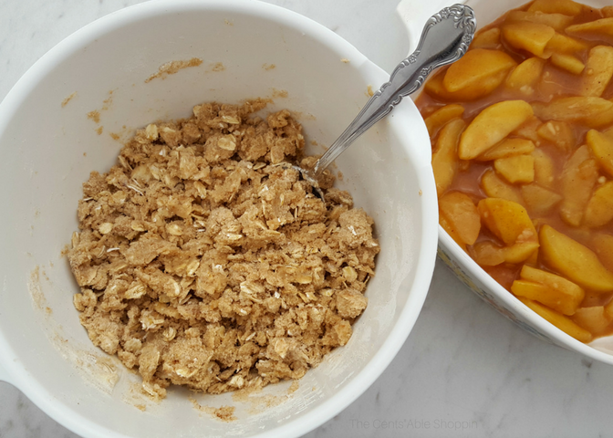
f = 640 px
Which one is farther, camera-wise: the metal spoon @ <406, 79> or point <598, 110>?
point <598, 110>
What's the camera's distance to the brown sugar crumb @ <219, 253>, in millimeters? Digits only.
340
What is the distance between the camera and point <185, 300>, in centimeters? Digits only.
33.9
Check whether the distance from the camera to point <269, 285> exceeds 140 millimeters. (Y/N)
Y
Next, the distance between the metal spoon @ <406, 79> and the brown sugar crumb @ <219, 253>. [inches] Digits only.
5.2
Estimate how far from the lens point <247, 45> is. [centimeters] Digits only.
33.7
